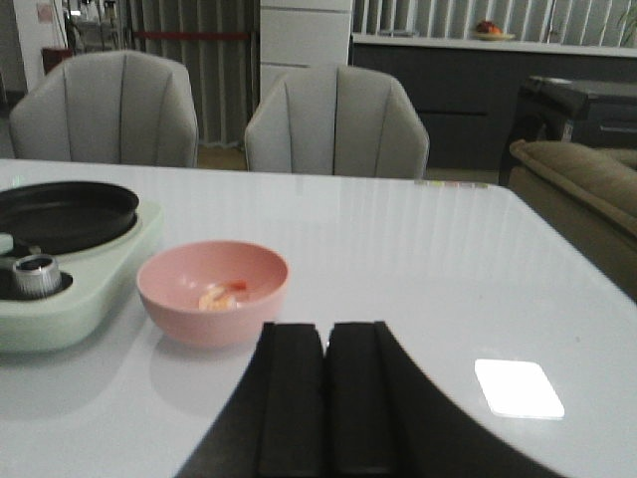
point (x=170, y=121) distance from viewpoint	126.4 centimeters
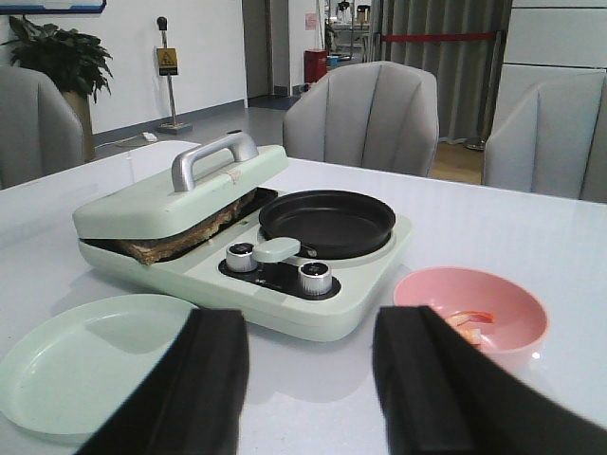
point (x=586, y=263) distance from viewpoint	61.0 centimeters
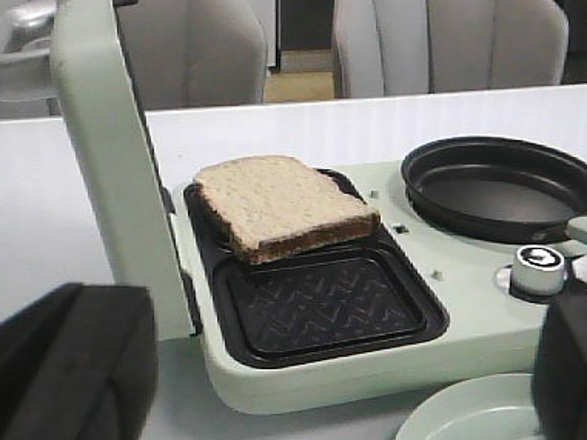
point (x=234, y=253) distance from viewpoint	52.1 centimeters
